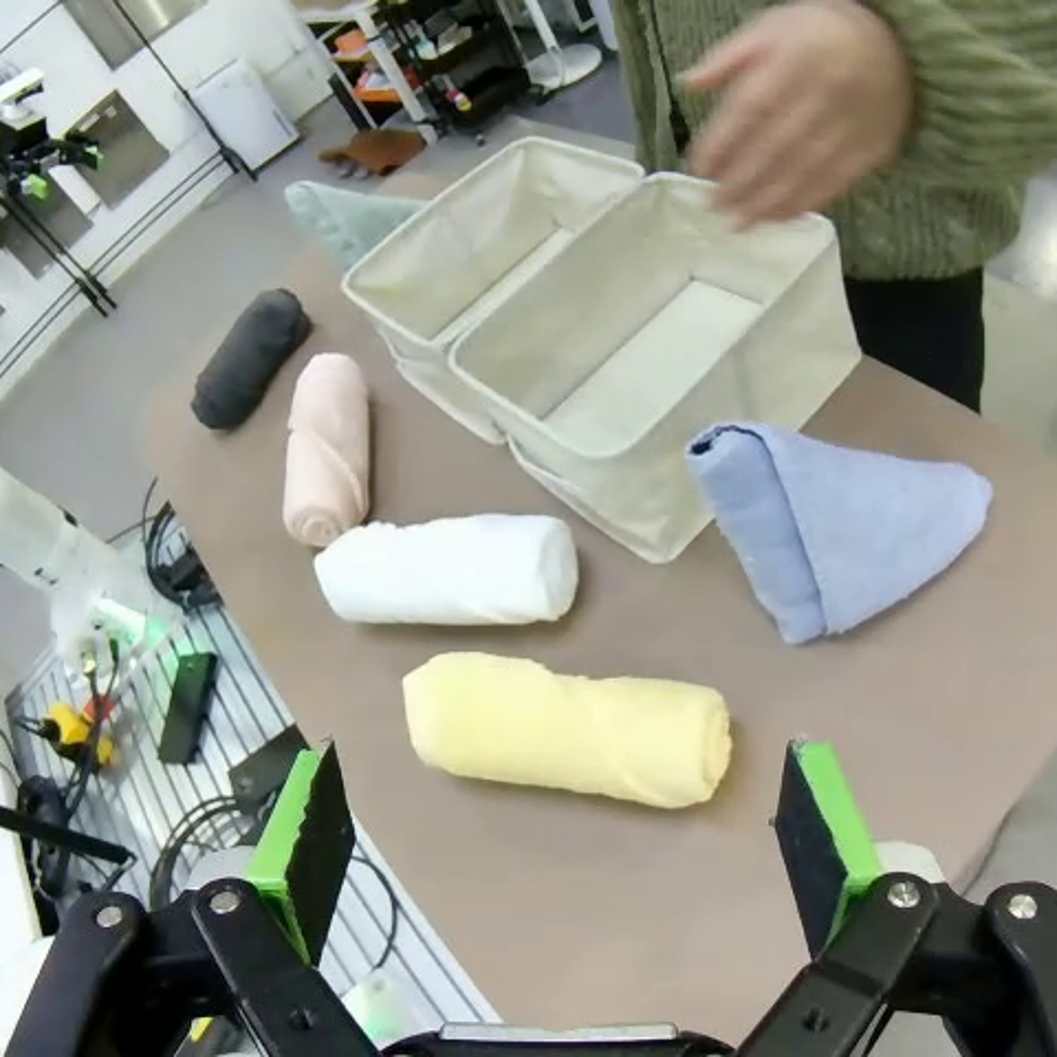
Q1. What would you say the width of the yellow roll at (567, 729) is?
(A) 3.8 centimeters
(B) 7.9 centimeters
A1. B

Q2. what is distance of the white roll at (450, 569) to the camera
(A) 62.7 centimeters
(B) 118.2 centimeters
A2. A

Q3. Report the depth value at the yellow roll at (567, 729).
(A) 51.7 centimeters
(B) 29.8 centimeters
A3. A

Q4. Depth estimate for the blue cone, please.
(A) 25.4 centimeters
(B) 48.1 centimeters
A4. B

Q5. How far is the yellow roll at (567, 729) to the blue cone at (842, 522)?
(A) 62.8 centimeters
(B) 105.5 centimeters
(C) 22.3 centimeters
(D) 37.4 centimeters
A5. C

